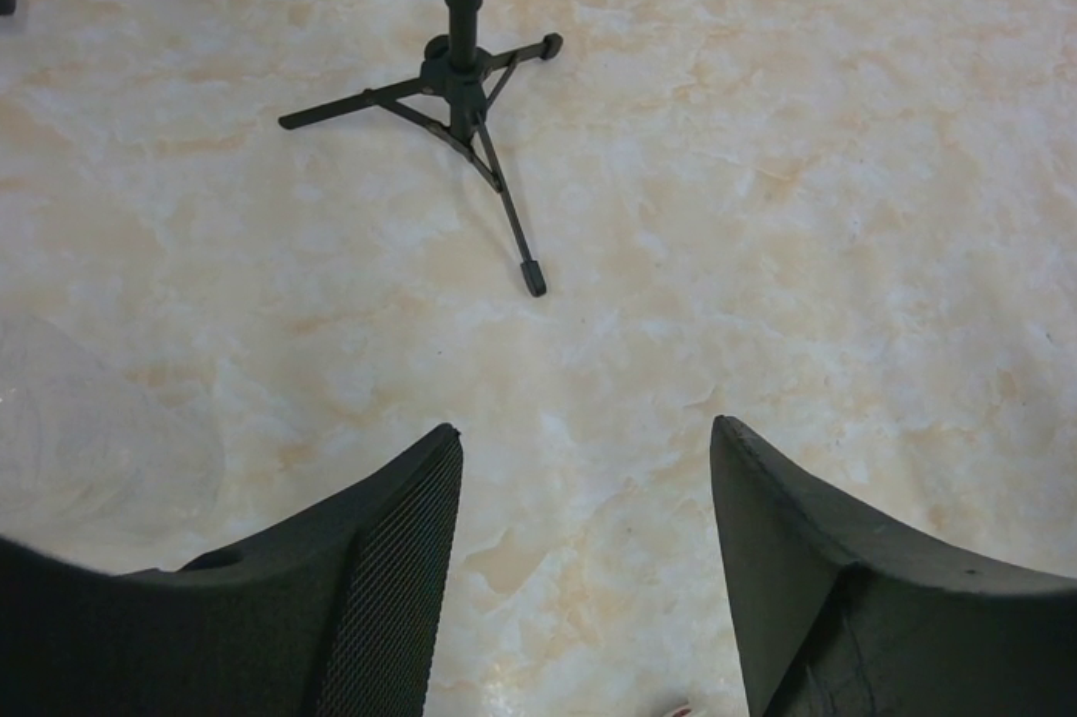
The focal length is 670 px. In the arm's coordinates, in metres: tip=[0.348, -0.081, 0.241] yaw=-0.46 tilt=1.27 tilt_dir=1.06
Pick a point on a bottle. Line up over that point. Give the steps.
Bottle: pixel (60, 454)
Spot straight below the gripper: (513, 544)
Error right in the image ≈ -0.149 m
Error up in the image ≈ 0.008 m
Image right, in the arm's axes = (cos(yaw), sin(yaw)) = (cos(-0.46), sin(-0.46)) = (0.896, -0.444)
Image up, in the arm's axes = (-sin(yaw), cos(yaw)) = (0.444, 0.896)
Move = error right × image right + error up × image up = -0.149 × (0.896, -0.444) + 0.008 × (0.444, 0.896) = (-0.130, 0.073) m
Goal = tip + move = (0.348, -0.081) + (-0.130, 0.073) = (0.218, -0.008) m
Length of the move = √((-0.130)² + 0.073²) = 0.149 m
Lined up already (within 0.02 m)? 0.149 ≥ 0.02, so no
